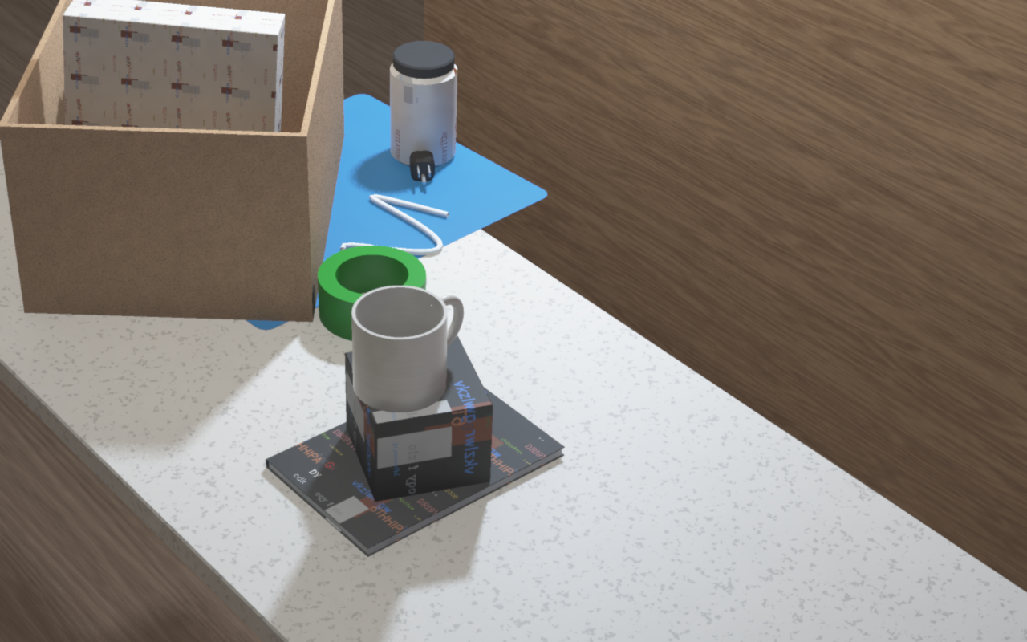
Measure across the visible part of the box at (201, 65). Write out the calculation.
Physical span ≈ 22.3 cm
Opposite edges: (63, 61), (282, 68)
Apparent span = √((282 - 63)² + (68 - 61)²) = 219 px
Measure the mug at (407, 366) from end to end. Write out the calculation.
Physical span ≈ 11.6 cm
Opposite edges: (407, 286), (407, 412)
Apparent span = 412 - 286 = 126 px
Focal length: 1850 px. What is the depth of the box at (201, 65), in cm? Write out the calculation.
Depth = focal length × physical span / apparent span = 1850 × 22.3 / 219 = 188.4 cm
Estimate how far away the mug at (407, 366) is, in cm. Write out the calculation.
Depth = focal length × physical span / apparent span = 1850 × 11.6 / 126 = 170.3 cm
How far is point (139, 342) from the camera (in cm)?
189.3
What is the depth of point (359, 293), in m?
1.979
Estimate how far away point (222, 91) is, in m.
1.903
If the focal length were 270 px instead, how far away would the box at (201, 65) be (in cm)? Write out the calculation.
Depth = focal length × physical span / apparent span = 270 × 22.3 / 219 = 27.5 cm
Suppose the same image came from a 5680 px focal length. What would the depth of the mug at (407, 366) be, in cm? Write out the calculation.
Depth = focal length × physical span / apparent span = 5680 × 11.6 / 126 = 522.9 cm
